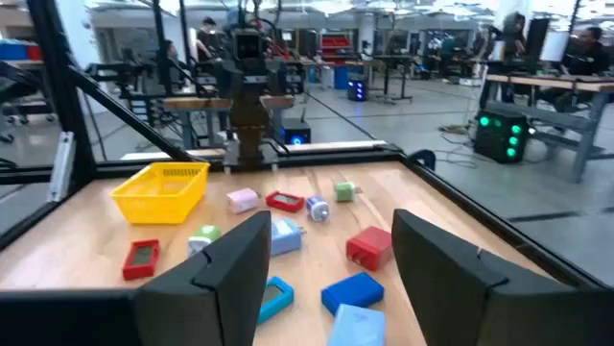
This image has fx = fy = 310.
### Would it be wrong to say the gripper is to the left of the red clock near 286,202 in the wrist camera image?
yes

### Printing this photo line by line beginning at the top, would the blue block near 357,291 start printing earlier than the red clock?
no

